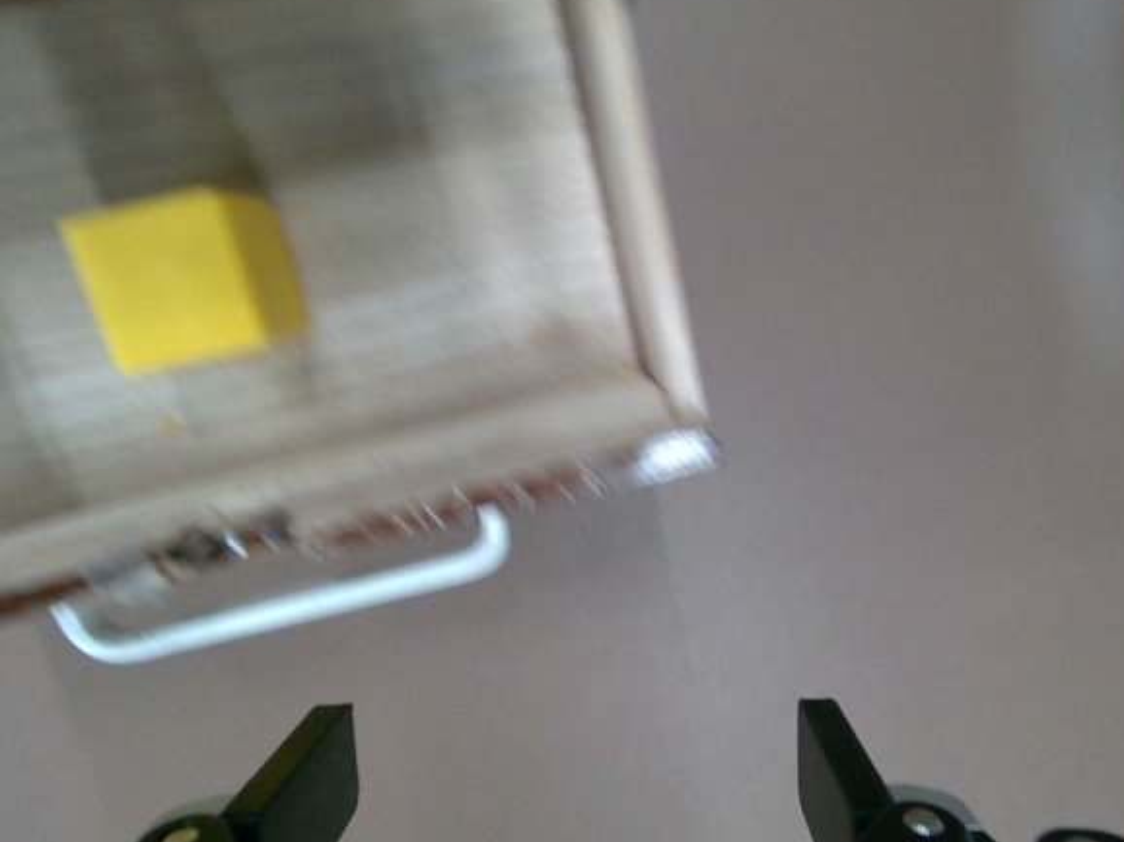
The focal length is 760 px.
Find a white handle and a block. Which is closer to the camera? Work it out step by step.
White handle: at (294, 601), depth ~ 41.9 cm
Block: at (181, 275), depth ~ 23.7 cm
Compare the depths: 23.7 < 41.9
Closer to the camera: block
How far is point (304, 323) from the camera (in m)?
0.28
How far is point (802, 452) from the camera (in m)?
0.44
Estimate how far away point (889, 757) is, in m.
0.47
